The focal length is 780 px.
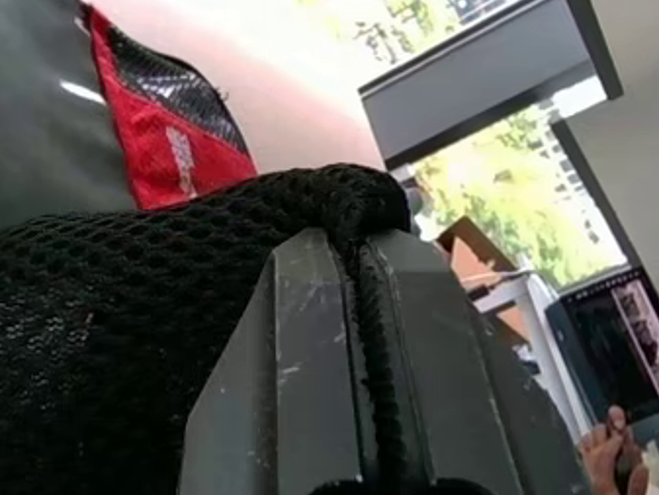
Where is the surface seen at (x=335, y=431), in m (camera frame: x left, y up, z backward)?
(0.000, -0.015, -0.063)

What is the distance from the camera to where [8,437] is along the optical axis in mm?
103

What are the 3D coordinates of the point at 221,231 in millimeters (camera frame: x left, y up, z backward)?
(15, 2, -106)

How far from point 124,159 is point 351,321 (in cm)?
30.9

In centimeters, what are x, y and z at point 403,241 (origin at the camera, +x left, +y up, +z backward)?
(-0.9, 0.1, -9.2)

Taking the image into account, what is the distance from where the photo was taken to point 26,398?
0.339ft

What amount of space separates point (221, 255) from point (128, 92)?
0.315 meters

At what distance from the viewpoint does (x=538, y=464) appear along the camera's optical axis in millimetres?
64

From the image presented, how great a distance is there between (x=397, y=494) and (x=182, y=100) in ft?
1.332

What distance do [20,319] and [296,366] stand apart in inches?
2.27

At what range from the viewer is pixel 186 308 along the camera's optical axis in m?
0.101

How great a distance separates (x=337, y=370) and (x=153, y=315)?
4.2 centimetres

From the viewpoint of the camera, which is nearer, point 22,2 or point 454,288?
point 454,288

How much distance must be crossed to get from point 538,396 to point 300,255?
0.029 metres

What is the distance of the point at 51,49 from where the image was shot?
35.2 centimetres

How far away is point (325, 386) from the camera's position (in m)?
0.066

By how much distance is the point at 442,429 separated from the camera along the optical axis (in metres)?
0.064

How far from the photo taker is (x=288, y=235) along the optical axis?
0.102m

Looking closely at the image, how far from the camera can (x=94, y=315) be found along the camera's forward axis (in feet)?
0.341

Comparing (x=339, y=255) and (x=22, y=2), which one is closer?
(x=339, y=255)
